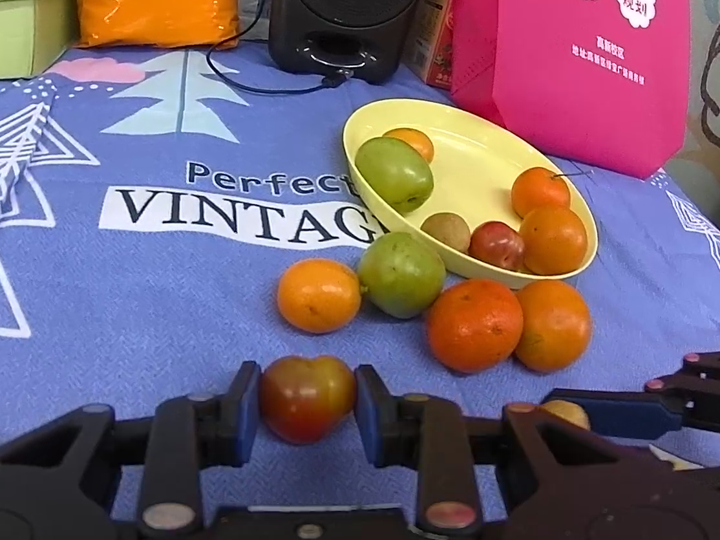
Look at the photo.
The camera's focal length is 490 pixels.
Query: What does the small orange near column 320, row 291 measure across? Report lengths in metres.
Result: About 0.034 metres.
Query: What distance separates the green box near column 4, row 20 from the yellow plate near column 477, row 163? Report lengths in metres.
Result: About 0.379 metres.
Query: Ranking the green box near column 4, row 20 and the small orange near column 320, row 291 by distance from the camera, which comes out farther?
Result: The green box.
